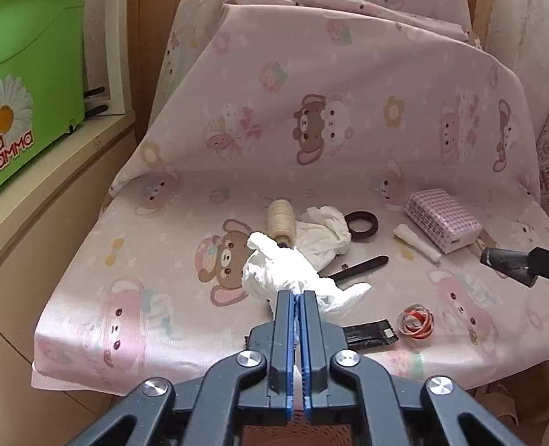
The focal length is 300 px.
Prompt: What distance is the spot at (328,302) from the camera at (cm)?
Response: Around 12.8 cm

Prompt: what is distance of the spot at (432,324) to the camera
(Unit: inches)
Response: Around 7.4 in

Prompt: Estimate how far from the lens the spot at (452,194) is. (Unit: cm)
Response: Around 34.9 cm

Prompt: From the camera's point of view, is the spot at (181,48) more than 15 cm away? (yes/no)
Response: Yes

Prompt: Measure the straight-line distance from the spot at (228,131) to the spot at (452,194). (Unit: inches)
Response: Around 11.5 in

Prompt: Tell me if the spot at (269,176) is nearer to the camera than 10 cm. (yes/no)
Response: No

